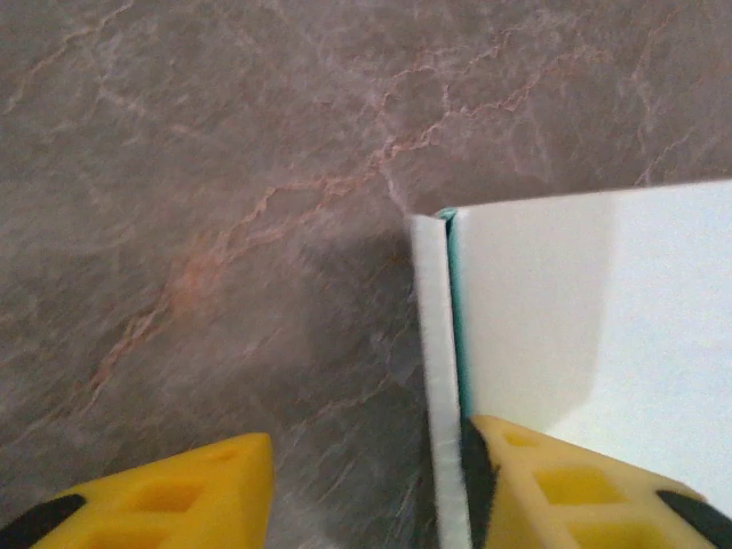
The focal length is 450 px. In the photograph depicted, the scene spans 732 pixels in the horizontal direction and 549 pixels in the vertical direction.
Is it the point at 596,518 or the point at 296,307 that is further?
the point at 296,307

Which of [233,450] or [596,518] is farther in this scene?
[233,450]

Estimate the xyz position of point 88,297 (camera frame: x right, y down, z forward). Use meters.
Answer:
(-0.057, 0.005, 0.093)

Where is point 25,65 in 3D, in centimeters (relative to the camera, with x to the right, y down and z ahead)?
(-6.8, -4.2, 9.0)

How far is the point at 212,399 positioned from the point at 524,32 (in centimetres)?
16.4

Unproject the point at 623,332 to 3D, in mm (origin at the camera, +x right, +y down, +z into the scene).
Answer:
(68, 15, 114)

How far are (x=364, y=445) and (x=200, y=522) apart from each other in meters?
0.07

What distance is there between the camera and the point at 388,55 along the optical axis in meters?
0.13

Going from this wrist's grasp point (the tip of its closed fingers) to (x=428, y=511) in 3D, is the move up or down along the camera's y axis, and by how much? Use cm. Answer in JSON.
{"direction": "down", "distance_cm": 3.5}

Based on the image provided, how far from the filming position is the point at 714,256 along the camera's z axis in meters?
0.12

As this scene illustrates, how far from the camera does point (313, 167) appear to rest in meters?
0.12

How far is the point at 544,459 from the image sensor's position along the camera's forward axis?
72 millimetres

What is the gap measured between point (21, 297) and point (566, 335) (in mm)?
120

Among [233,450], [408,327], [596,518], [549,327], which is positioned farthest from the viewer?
[408,327]

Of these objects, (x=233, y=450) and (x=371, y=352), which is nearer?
(x=233, y=450)

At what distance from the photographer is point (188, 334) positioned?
0.10m

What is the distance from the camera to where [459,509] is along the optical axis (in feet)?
0.32

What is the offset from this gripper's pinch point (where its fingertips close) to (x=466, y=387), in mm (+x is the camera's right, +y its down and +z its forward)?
(23, -9, 10)

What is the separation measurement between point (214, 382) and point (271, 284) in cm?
2.7

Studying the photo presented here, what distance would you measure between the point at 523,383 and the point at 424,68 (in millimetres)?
99

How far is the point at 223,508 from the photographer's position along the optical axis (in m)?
0.07

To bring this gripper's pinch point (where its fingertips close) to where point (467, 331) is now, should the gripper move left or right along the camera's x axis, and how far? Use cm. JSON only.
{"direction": "right", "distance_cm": 2.3}

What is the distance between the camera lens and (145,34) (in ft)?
0.33

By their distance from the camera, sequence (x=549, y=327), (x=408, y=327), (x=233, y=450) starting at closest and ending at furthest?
1. (x=233, y=450)
2. (x=549, y=327)
3. (x=408, y=327)

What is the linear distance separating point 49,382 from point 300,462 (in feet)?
0.19

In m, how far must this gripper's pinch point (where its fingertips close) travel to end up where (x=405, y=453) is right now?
0.04

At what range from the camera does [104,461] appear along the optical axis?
0.306 ft
